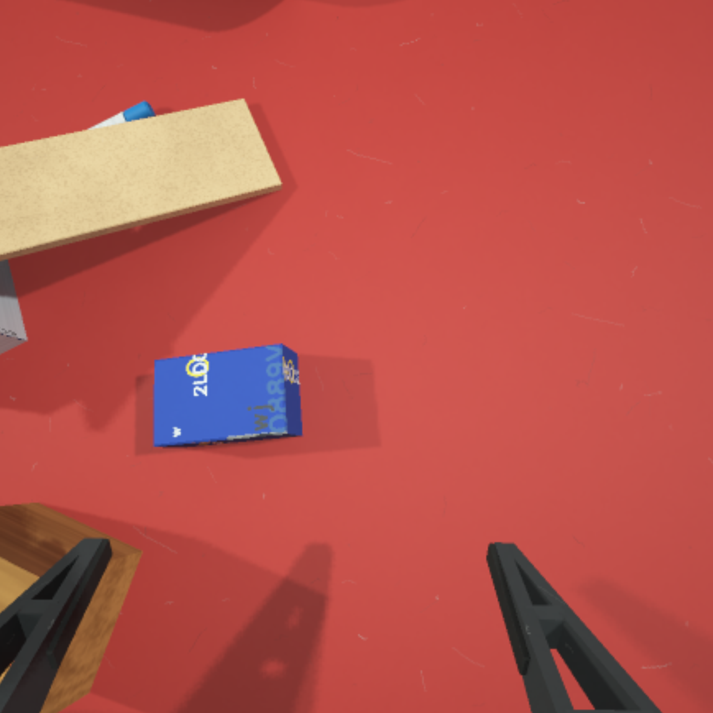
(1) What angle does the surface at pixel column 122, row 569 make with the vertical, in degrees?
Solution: 0 deg.
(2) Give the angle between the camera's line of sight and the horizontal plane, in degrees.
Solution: 75 deg.
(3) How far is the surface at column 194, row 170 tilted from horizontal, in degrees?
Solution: 22 deg.
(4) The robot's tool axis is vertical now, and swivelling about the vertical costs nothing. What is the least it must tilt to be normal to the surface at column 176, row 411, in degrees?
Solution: 0 deg.
